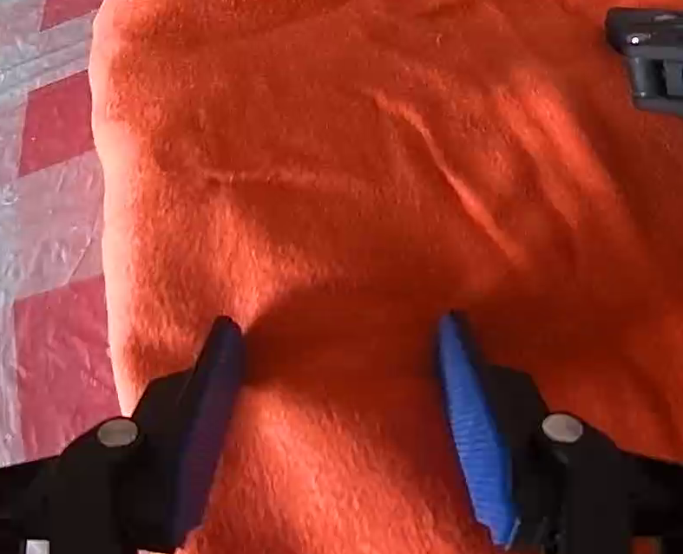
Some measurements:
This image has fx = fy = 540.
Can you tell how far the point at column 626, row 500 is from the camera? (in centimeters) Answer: 6.4 centimeters
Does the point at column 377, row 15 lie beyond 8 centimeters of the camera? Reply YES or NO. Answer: YES
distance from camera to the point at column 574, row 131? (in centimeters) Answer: 14.0 centimeters
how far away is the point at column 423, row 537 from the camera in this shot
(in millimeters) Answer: 100 millimeters
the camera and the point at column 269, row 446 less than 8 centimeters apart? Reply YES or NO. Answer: NO
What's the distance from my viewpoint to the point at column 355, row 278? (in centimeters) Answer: 12.6 centimeters
